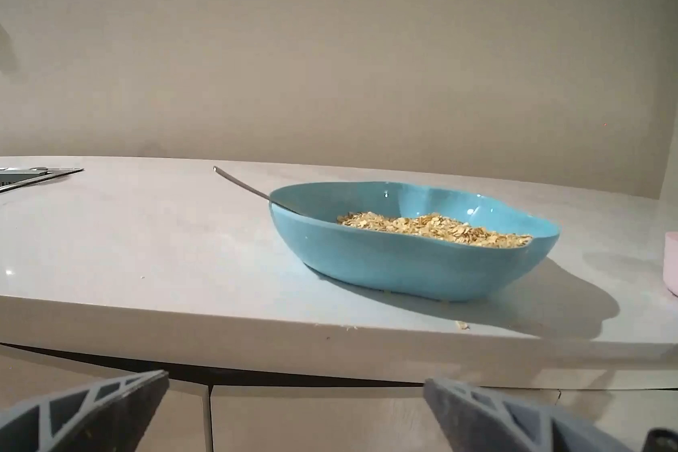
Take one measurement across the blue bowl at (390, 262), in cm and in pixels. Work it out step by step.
Real span ~ 19.3 cm
Opposite edges: (271, 216), (541, 260)
Span in the image = sqrt((541 - 271)**2 + (260 - 216)**2) = 274 px
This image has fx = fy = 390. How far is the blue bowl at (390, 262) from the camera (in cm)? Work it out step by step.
Distance = focal length * real span / span in the image = 390 * 19.3 / 274 = 27.5 cm
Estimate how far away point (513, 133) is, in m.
1.13
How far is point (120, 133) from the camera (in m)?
1.17
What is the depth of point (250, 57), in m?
1.07
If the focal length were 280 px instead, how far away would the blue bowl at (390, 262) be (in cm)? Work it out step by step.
Distance = focal length * real span / span in the image = 280 * 19.3 / 274 = 19.7 cm
